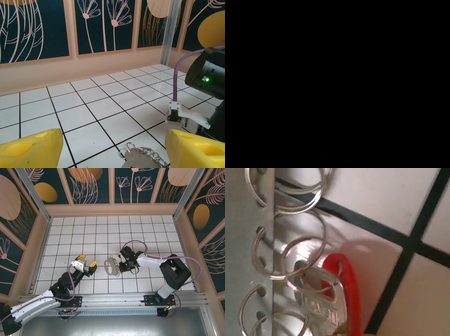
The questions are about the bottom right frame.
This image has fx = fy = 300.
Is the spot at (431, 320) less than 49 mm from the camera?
No.
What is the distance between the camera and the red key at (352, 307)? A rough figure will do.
Roughly 88 mm.
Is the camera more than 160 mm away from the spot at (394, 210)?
No.
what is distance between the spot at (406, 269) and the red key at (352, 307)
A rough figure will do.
I'd say 20 mm.
